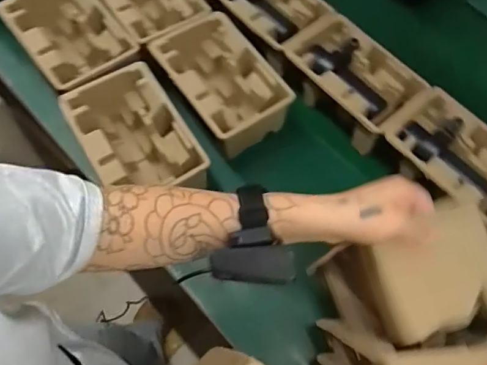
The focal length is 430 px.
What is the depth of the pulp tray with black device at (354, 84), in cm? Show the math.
Edge pixels: (296, 34), (390, 116)
Real span ≈ 23.0 cm
Span in pixels = √((390 − 296)² + (116 − 34)²) = 125 px
Distance from the camera = focal length × real span / span in pixels = 430 × 23.0 / 125 = 79.1 cm
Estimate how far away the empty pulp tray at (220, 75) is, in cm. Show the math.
Edge pixels: (179, 25), (264, 137)
Real span ≈ 24.8 cm
Span in pixels = √((264 − 179)² + (137 − 25)²) = 141 px
Distance from the camera = focal length × real span / span in pixels = 430 × 24.8 / 141 = 75.6 cm
